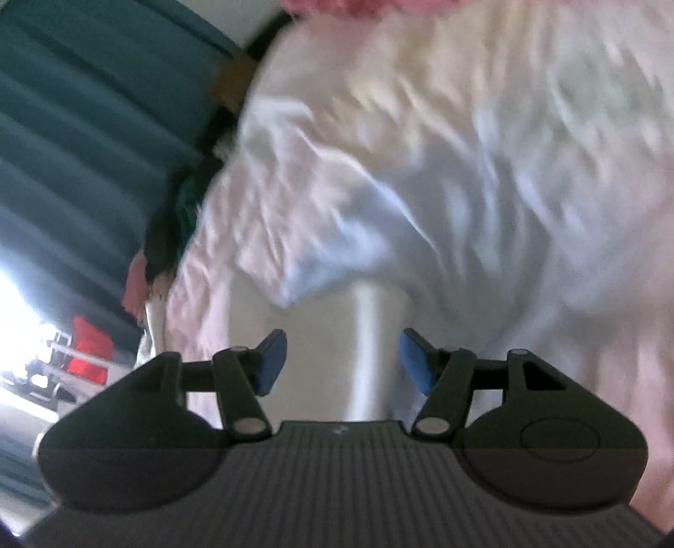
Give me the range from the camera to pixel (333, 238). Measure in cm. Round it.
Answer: roughly 31cm
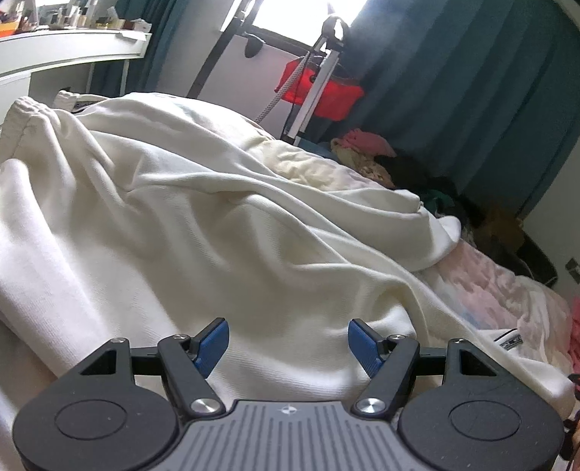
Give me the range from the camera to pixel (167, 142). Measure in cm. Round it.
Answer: roughly 25cm
